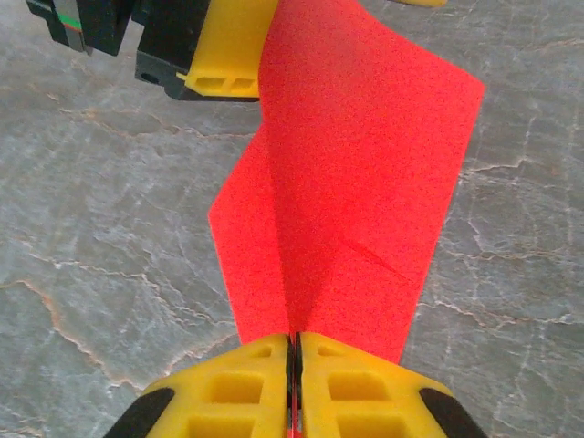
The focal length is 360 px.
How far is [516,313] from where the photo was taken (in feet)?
0.38

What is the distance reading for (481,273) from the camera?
122mm

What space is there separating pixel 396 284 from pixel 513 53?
120 millimetres

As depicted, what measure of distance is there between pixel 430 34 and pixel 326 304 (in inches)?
5.63

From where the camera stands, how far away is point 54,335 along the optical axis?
0.15 metres

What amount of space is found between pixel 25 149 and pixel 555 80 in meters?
0.28

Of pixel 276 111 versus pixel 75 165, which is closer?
pixel 276 111

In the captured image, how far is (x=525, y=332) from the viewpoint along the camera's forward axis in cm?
11.1

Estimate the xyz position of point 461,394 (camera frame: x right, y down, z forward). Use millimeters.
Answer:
(51, 55, 109)

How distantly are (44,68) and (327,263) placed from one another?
10.11 inches

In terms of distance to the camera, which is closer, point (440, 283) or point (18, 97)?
point (440, 283)

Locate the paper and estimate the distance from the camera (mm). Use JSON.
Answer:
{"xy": [356, 164], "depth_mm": 146}

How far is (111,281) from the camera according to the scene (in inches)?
6.25

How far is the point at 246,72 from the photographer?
4.94 inches

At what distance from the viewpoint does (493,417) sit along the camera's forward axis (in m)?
0.10

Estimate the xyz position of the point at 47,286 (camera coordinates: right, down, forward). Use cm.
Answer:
(-11.7, 3.3, 16.6)

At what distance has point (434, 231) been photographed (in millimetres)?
132

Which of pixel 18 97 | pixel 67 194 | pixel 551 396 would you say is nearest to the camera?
pixel 551 396
